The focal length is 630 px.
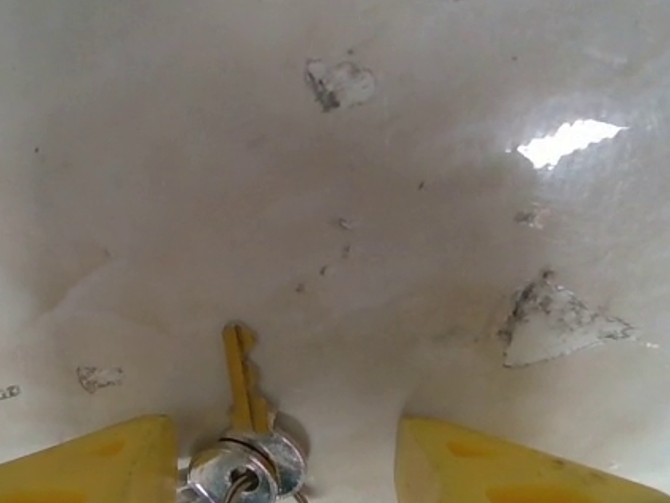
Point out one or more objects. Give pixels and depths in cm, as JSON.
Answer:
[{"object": "key", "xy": [238, 378], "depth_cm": 8.9}]

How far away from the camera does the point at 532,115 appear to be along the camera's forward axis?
0.07 m

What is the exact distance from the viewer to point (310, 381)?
90 millimetres

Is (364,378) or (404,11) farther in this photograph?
(364,378)

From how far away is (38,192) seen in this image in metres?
0.08

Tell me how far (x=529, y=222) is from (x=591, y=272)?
0.01 meters

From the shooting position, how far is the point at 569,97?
0.237ft

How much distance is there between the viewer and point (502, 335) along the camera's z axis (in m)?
0.09

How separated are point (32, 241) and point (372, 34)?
5.2cm

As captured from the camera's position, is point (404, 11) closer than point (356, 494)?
Yes

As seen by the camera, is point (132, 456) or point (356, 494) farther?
point (356, 494)

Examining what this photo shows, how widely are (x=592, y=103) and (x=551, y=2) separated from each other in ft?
0.04

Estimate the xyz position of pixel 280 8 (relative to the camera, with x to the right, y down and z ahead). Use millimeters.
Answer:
(-6, -27, 68)

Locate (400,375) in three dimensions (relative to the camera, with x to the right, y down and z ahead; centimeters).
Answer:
(0.9, 1.7, 8.9)

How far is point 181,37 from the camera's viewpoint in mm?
69

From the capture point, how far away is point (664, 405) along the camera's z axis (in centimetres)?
9.1

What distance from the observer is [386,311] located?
0.09m
